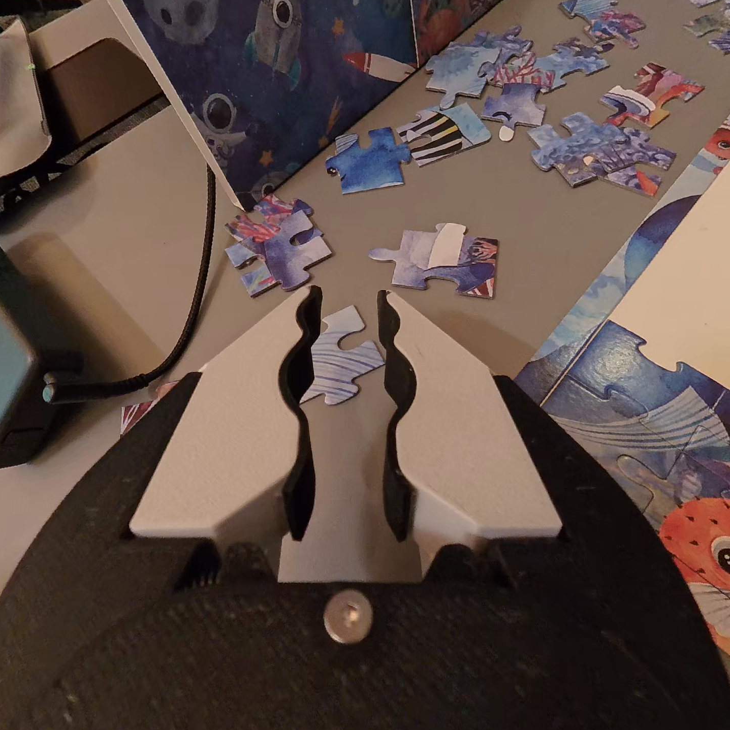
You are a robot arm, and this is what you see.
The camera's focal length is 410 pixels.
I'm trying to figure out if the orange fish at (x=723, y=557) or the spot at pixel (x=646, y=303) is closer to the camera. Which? the orange fish at (x=723, y=557)
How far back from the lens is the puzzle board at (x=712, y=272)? 0.184 m
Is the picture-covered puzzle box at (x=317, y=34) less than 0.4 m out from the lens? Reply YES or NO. YES
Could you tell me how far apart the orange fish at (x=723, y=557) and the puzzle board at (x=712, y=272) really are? 0.118 m
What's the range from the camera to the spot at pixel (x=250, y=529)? 0.067 m
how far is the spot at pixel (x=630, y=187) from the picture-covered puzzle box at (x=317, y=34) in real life 0.176 m
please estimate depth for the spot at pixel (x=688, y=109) 0.220 m
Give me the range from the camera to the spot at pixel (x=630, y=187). 0.205 m
